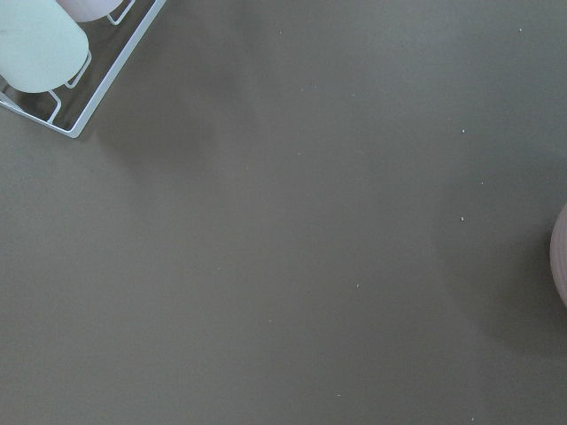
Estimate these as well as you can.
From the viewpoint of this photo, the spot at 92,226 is 39.3cm away.
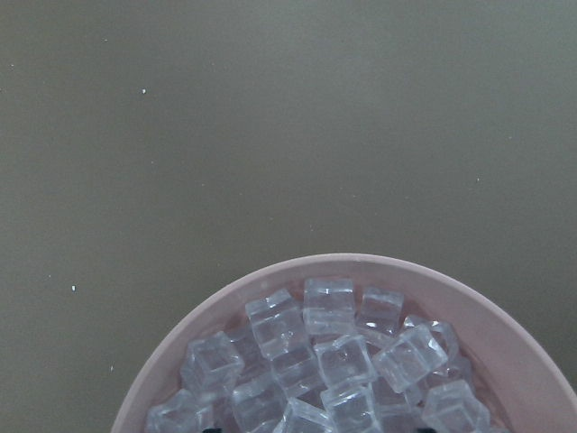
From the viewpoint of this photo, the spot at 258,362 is 20.4cm away.
